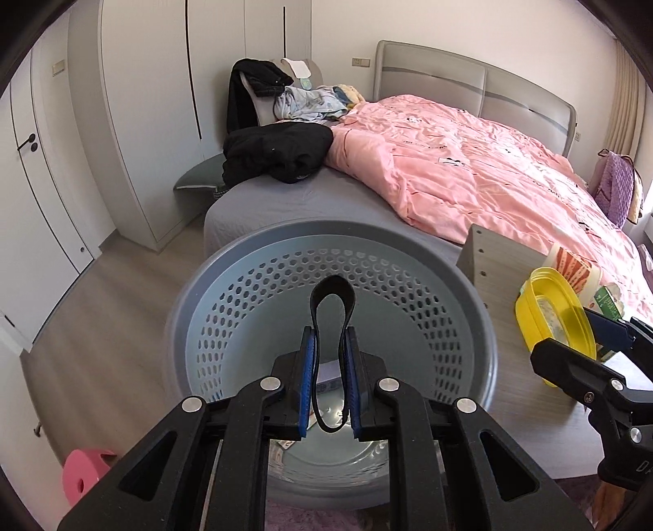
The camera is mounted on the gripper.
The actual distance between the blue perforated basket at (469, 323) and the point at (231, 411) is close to 193 mm.
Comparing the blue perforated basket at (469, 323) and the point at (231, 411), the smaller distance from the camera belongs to the point at (231, 411).
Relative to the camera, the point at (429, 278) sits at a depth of 240 mm.
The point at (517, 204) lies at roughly 525 mm from the camera.
